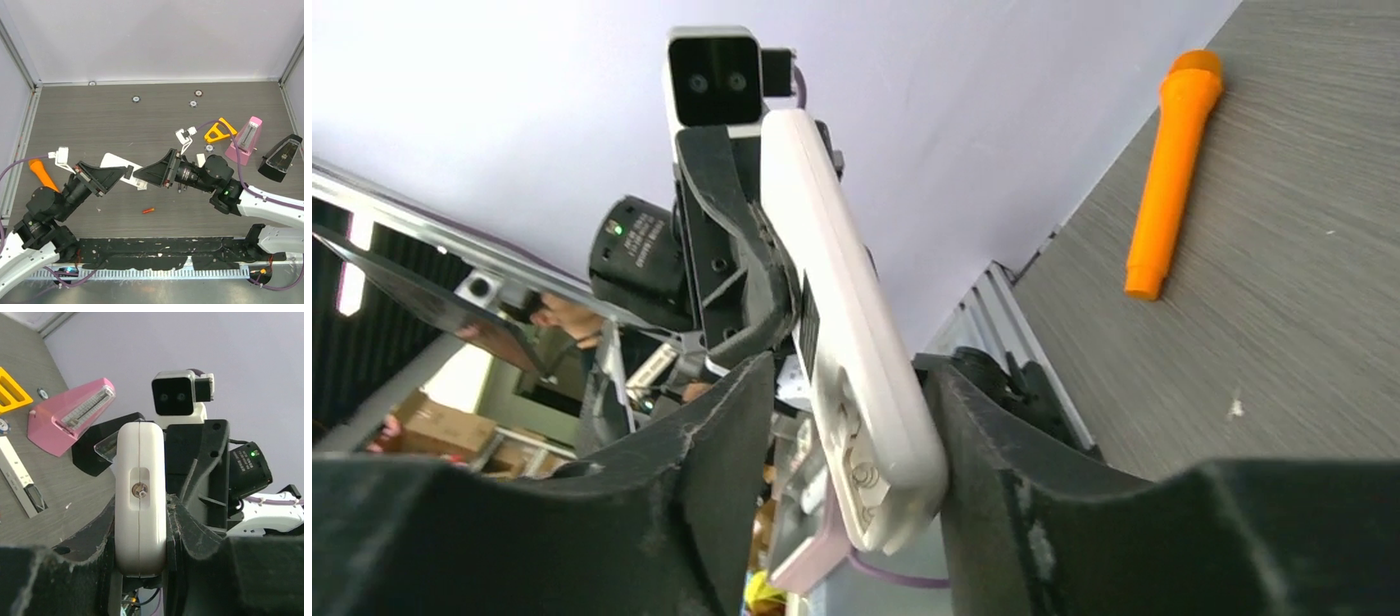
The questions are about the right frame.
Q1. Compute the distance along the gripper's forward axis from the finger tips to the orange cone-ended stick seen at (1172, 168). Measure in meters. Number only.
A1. 0.310

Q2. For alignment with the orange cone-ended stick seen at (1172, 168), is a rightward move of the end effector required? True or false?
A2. true

